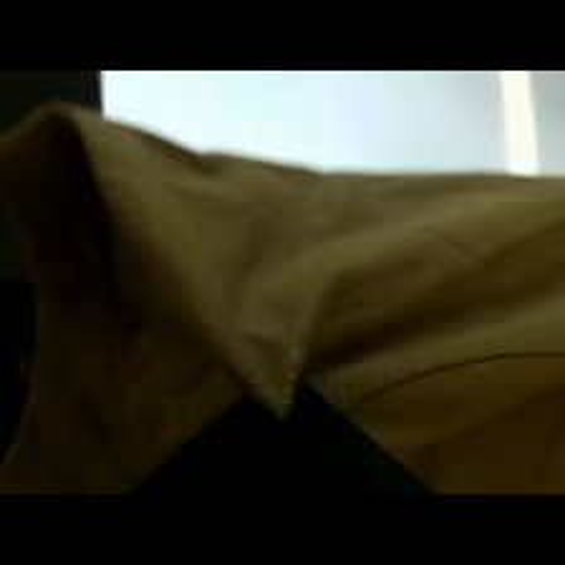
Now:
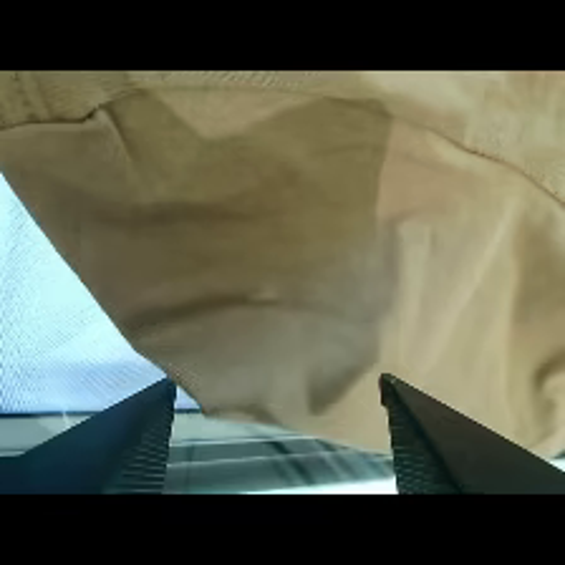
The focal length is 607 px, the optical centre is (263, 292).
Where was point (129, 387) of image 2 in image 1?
out of view
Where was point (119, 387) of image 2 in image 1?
out of view
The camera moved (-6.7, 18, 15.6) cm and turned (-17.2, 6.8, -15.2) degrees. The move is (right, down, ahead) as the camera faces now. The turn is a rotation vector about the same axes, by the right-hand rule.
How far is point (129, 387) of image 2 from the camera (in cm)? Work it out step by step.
Same point in image 1: out of view, so can't triangulate
Depth ~ 17.1 cm
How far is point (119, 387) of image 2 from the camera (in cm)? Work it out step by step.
Same point in image 1: out of view, so can't triangulate
Depth ~ 17.0 cm
